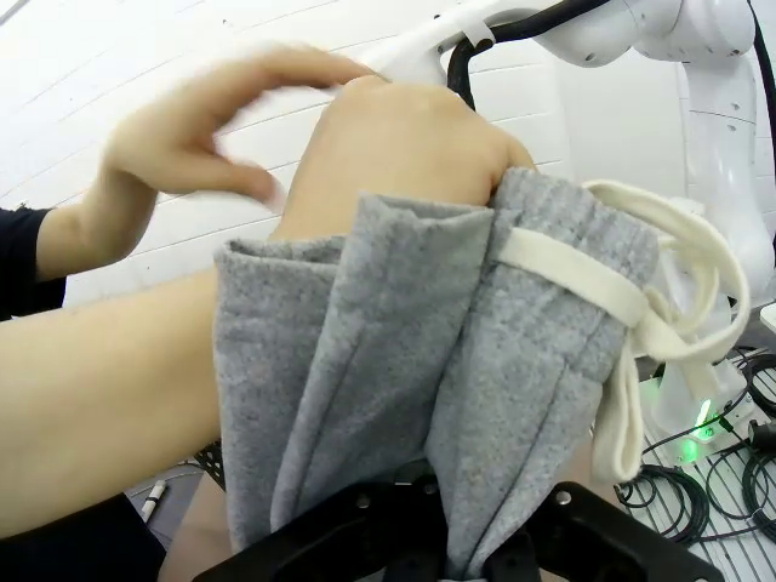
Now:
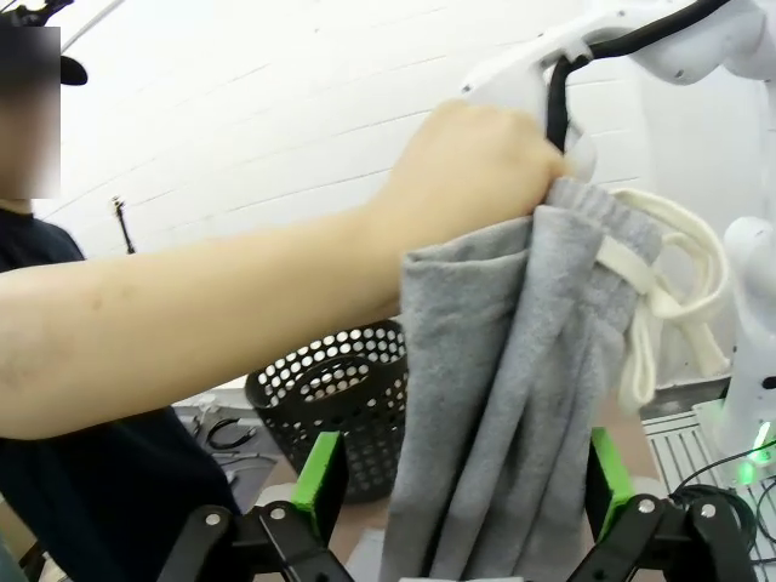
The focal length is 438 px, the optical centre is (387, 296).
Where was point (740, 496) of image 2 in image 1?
[687, 473]
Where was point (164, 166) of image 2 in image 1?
[72, 170]
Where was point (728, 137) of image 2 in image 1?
[647, 119]
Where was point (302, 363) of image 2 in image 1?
hidden
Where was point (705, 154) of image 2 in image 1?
[623, 136]
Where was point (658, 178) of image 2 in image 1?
[576, 161]
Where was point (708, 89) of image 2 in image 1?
[627, 71]
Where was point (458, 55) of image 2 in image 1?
[370, 43]
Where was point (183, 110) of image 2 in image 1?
[90, 111]
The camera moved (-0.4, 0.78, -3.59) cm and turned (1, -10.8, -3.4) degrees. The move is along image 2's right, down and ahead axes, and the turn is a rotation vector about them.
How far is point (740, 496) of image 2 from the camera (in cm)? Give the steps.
In image 1: (687, 473)
Lens distortion: too large to triangulate
Depth: about 46.6 cm
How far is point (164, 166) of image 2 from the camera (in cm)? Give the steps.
In image 1: (72, 170)
Lens distortion: too large to triangulate
Depth: about 186.5 cm
